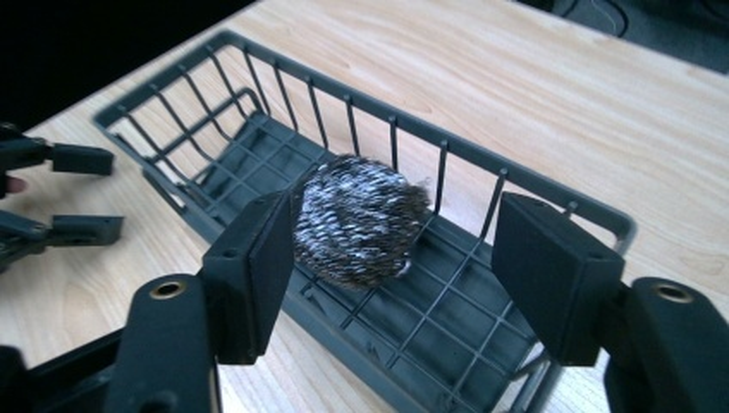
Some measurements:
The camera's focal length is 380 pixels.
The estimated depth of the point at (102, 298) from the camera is 24.7 cm.
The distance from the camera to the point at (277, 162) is 24.8 cm.
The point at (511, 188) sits 25.8 cm from the camera.
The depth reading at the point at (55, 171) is 28.6 cm.
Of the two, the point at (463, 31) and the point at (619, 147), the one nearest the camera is the point at (619, 147).
